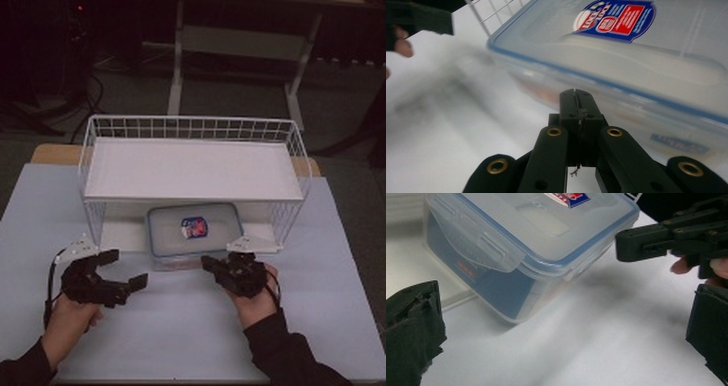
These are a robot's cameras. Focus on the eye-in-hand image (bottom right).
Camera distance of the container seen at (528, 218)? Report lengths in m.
0.162
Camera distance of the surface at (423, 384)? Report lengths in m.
0.146
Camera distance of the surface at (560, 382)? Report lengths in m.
0.186
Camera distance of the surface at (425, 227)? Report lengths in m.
0.182
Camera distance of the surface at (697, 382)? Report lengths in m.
0.247
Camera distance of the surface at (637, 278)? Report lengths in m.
0.333
